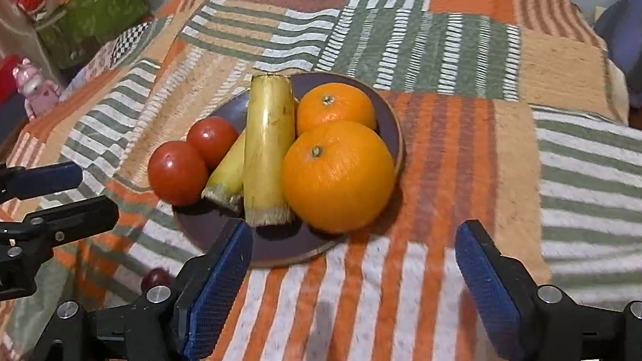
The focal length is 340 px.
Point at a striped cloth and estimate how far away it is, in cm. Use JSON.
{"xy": [489, 67], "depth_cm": 34.4}
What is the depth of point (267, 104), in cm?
22.4
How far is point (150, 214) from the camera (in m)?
0.246
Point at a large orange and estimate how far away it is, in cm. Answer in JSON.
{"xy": [338, 169], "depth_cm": 17.9}
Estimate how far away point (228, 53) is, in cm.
38.5
